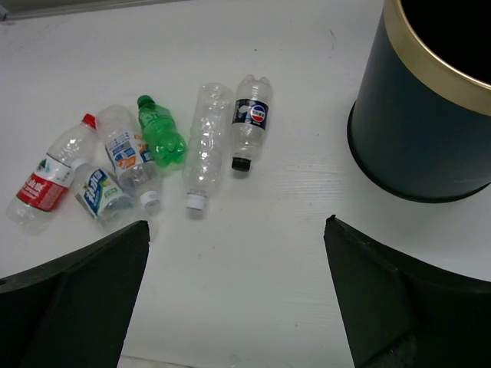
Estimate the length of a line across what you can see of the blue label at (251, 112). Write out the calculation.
True size ≈ 5.3 cm
Edge pixels: (235, 109), (267, 116)
Size in pixels = √((267 - 235)² + (116 - 109)²) = 33 px
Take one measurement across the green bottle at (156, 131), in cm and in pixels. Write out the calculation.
True size ≈ 5.7 cm
Edge pixels: (144, 137), (175, 123)
Size in pixels = √((175 - 144)² + (137 - 123)²) = 34 px
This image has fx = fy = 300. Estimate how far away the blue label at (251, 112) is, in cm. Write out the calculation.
Depth = focal length × true size / size in pixels = 300 × 5.3 / 33 = 48.2 cm
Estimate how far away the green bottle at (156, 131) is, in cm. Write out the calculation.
Depth = focal length × true size / size in pixels = 300 × 5.7 / 34 = 50.3 cm
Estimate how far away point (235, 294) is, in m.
0.460
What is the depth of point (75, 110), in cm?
62.6
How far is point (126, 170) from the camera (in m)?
0.483
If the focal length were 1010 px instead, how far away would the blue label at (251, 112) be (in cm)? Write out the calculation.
Depth = focal length × true size / size in pixels = 1010 × 5.3 / 33 = 162.2 cm
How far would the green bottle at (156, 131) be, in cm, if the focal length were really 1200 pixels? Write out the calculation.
Depth = focal length × true size / size in pixels = 1200 × 5.7 / 34 = 201.2 cm
